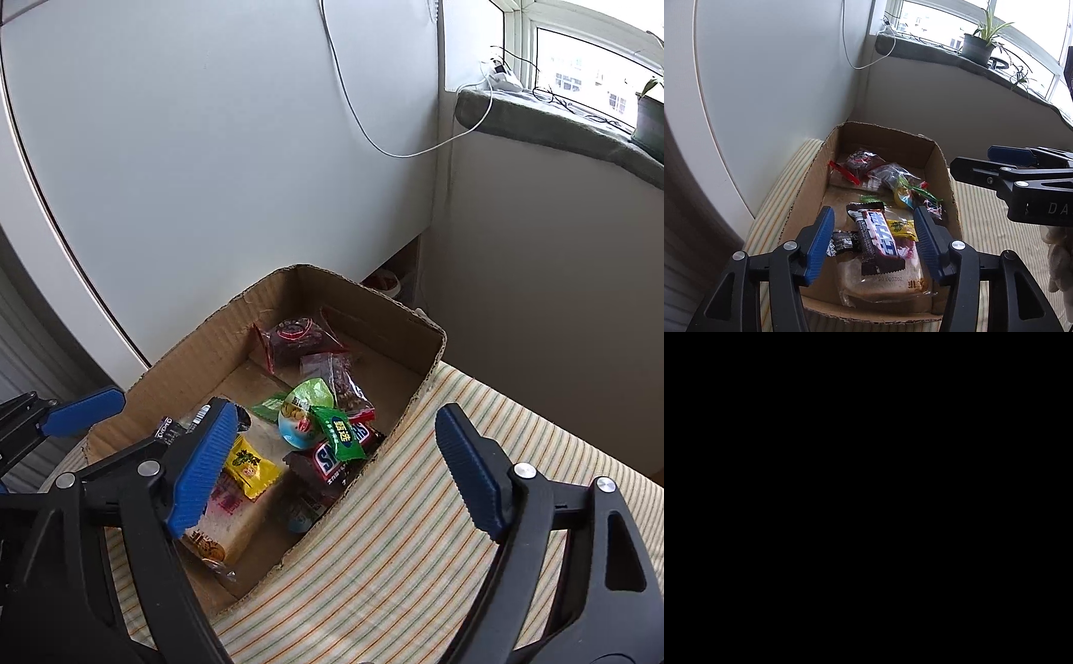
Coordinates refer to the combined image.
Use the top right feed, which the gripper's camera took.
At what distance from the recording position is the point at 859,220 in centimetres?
17.0

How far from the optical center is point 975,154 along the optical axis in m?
0.756

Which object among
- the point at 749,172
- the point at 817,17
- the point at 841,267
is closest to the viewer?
the point at 841,267

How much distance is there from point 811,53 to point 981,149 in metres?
0.786

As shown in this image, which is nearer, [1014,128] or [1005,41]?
[1014,128]

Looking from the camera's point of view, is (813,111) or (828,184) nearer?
(828,184)

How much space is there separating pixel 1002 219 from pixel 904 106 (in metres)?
0.558

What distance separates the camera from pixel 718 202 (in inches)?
5.31

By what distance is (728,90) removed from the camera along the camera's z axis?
4.85 inches

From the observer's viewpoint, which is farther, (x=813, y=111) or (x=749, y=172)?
(x=813, y=111)

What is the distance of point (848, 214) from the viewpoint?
18.3 centimetres

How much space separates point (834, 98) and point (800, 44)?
9.48 inches

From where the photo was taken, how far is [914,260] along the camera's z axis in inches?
6.34

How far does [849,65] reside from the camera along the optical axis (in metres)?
0.489

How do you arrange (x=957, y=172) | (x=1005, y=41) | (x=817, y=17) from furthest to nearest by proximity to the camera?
(x=1005, y=41), (x=817, y=17), (x=957, y=172)

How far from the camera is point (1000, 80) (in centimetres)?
52.1

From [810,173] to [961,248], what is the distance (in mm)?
174

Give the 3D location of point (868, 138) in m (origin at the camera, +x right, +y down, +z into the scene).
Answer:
(0.000, -0.044, 0.300)

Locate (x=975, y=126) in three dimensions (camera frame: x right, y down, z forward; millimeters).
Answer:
(451, -166, 672)

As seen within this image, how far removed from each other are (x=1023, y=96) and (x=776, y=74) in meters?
0.853

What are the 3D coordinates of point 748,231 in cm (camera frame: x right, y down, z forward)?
(-15.7, 8.6, 19.3)

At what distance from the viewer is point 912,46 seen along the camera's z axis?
1.770 ft

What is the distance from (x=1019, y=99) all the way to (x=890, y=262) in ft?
2.666
